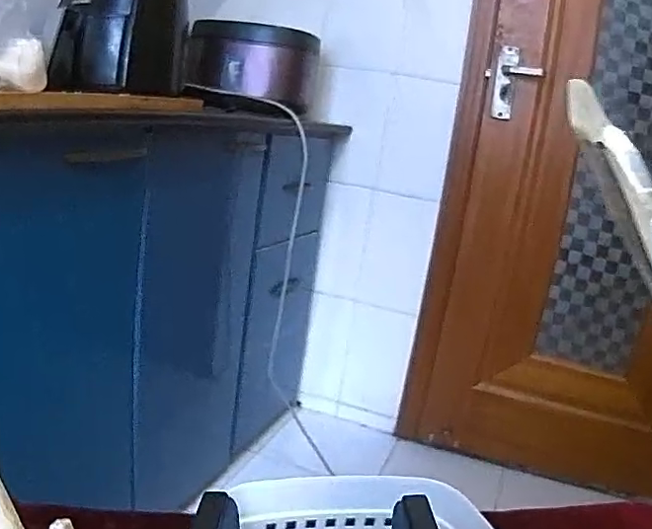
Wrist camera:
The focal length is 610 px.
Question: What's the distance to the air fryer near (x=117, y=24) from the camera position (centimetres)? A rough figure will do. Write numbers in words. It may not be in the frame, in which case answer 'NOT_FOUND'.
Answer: Ninety-six centimetres

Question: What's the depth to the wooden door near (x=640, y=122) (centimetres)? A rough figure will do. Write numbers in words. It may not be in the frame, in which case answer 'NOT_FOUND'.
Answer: One hundred twenty-eight centimetres

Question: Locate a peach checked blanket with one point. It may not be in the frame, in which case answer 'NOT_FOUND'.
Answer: NOT_FOUND

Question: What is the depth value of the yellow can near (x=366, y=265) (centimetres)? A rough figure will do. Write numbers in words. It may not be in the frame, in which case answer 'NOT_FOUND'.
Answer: NOT_FOUND

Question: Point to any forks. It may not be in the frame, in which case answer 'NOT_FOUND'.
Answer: NOT_FOUND

